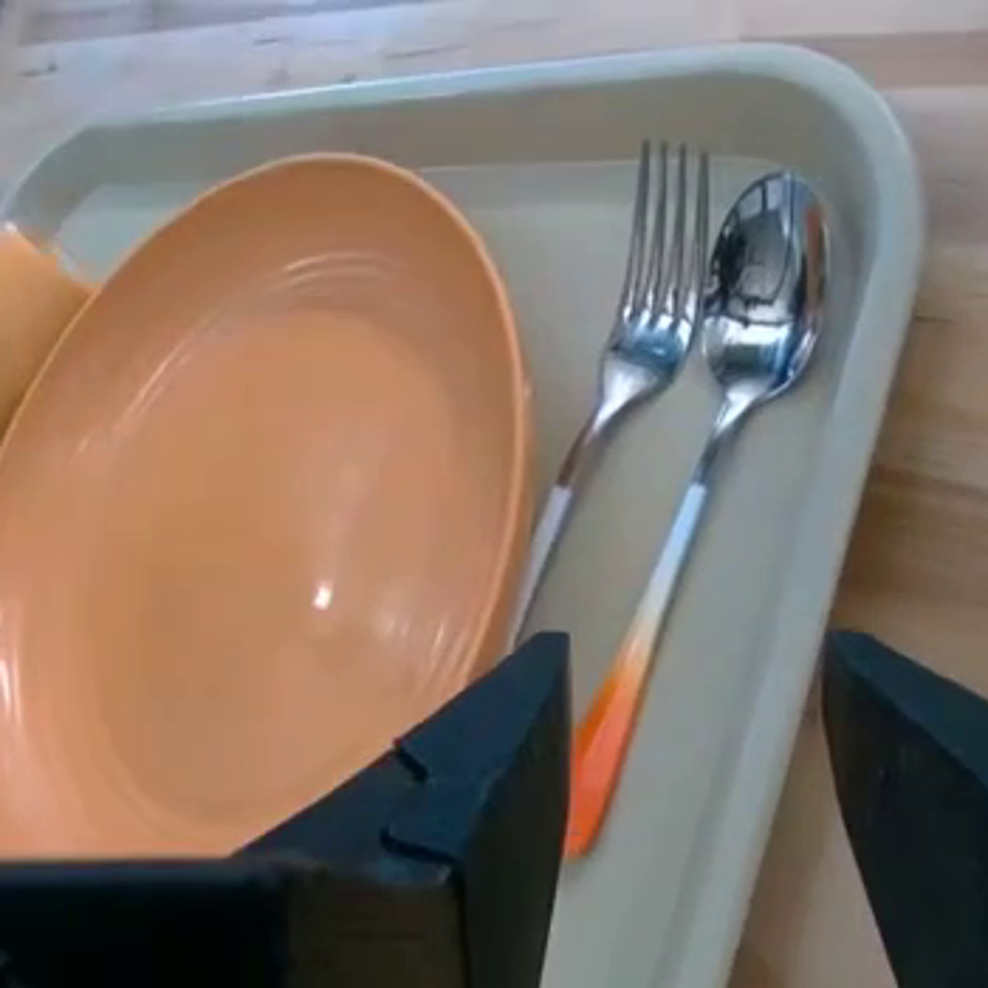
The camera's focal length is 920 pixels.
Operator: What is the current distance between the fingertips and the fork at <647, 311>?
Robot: roughly 16.8 centimeters
